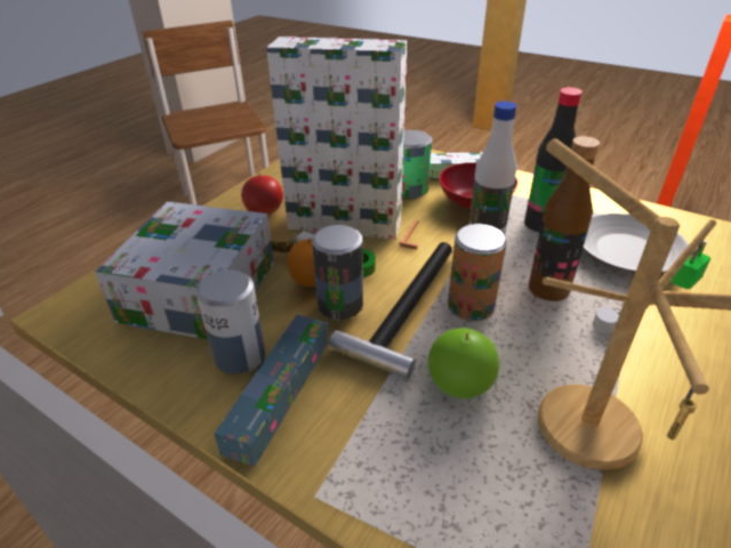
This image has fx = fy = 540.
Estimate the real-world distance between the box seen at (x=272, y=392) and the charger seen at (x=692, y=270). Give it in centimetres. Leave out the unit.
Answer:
47.0
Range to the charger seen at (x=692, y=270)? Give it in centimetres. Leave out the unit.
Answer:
57.9
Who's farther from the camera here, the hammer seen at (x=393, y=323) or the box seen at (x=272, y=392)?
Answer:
hammer
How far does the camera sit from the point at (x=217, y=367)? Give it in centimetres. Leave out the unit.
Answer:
68.2
